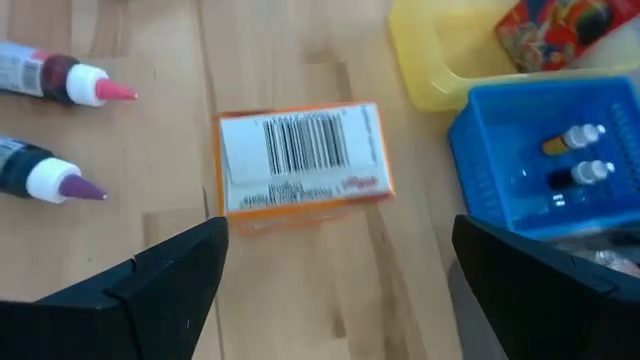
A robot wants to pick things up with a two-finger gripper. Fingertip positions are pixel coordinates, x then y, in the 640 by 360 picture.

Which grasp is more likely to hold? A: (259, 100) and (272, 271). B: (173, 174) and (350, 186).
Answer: A

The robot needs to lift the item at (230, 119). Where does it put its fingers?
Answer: [[292, 255], [301, 106]]

